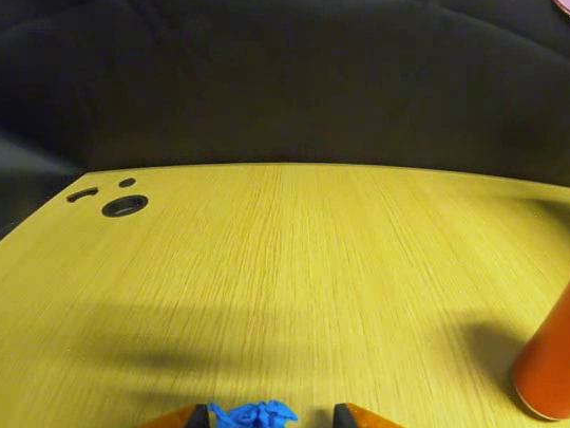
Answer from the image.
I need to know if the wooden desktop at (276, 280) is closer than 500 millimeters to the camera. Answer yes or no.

Yes

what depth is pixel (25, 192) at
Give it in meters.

0.394 meters

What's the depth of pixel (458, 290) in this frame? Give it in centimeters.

21.8 centimeters

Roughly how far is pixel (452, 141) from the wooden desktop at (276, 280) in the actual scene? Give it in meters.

0.325 meters

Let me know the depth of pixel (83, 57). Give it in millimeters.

307 millimeters

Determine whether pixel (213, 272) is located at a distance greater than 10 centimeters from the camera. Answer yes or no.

Yes

